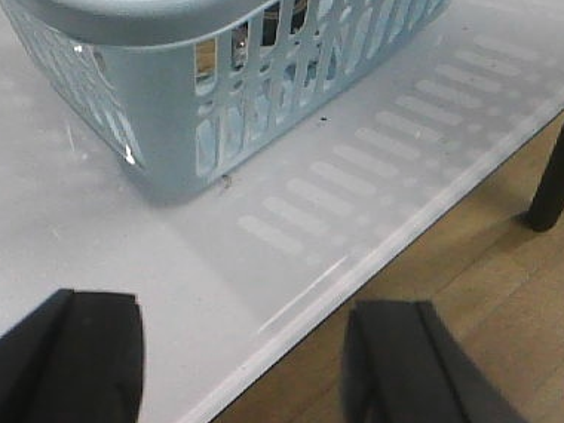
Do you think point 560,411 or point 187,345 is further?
point 560,411

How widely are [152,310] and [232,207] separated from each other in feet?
0.253

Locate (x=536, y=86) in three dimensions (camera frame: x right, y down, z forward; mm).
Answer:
(164, -81, 478)

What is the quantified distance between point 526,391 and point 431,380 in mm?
1181

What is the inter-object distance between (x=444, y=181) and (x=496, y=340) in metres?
0.858

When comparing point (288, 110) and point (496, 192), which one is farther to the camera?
point (496, 192)

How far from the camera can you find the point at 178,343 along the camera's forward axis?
1.256ft

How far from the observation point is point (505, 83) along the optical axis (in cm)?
47.9

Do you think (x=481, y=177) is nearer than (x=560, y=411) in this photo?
Yes

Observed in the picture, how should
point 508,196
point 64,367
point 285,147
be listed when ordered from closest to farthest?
point 64,367
point 285,147
point 508,196

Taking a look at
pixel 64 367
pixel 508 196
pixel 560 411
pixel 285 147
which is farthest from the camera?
pixel 508 196

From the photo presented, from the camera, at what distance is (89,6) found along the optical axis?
24.9 centimetres

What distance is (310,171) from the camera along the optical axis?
1.441 feet

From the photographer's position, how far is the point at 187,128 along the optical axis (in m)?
0.354

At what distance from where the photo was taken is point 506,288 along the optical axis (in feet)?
4.176

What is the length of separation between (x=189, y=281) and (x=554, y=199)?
0.980 metres

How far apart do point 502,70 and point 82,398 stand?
44.6 cm

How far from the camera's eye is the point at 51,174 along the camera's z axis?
1.420ft

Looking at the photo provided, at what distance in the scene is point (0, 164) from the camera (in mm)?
435

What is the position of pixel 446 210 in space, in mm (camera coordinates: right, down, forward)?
(95, -1, 430)

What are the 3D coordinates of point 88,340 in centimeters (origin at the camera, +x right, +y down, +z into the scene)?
(-2.7, 1.8, 10.2)

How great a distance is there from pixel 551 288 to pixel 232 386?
102.1cm

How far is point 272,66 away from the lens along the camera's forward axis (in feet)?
1.207
